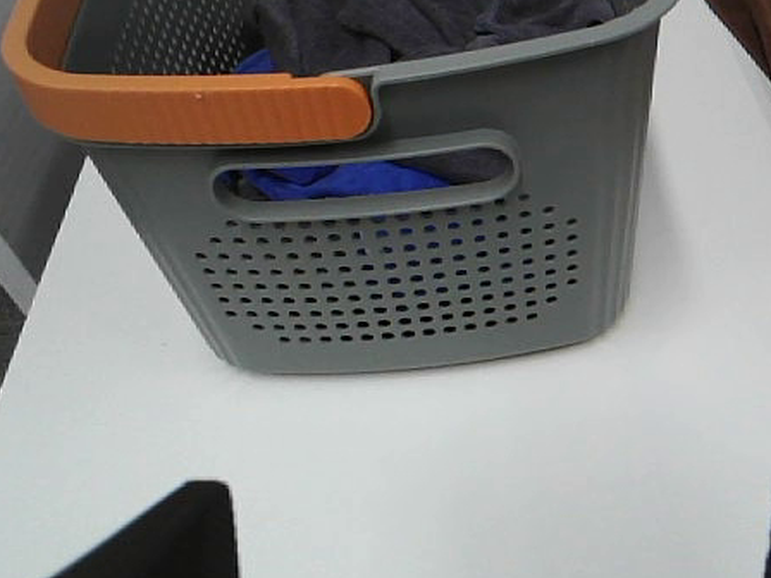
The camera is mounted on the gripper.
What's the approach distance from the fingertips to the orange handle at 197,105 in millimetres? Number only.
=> 206
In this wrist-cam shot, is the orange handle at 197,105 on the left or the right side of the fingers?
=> left
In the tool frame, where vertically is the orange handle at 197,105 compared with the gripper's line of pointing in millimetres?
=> 35 up
